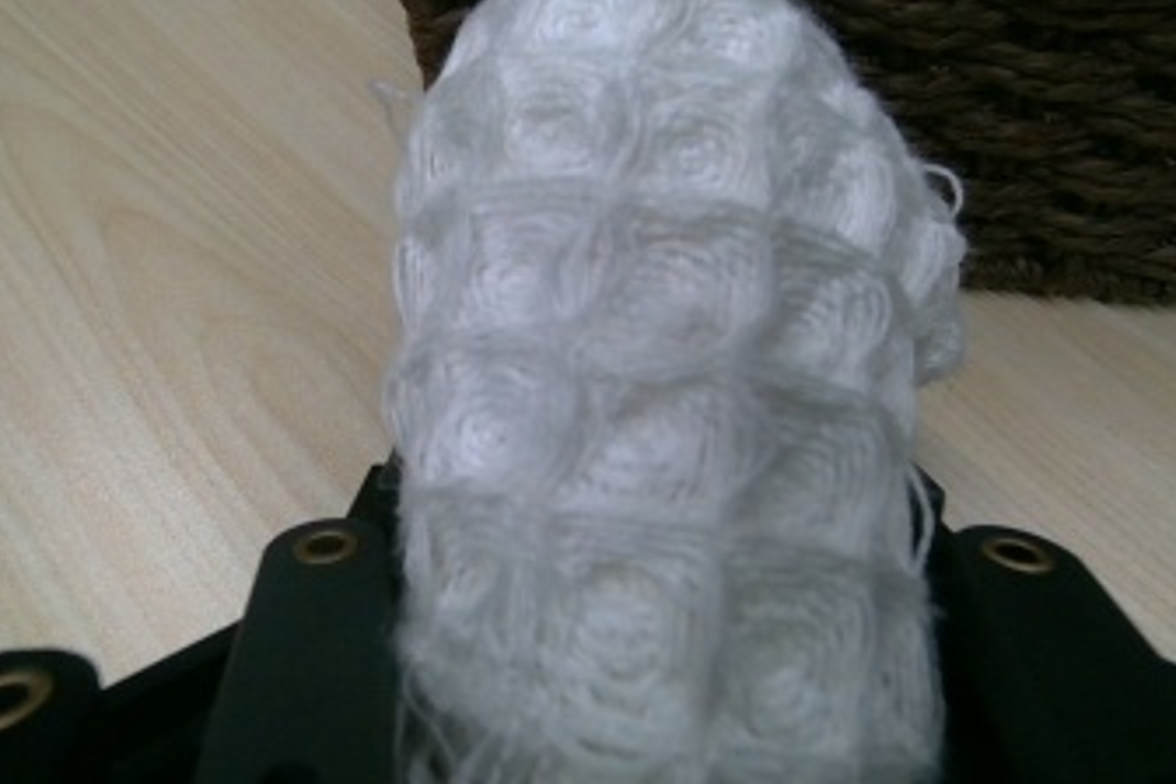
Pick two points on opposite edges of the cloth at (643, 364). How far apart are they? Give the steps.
True size: about 6.2 cm
Opposite edges: (393, 364), (950, 364)
Size in the image = 950 - 393 = 557 px
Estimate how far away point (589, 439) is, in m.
0.065
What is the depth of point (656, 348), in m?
0.066
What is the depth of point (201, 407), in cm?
13.9
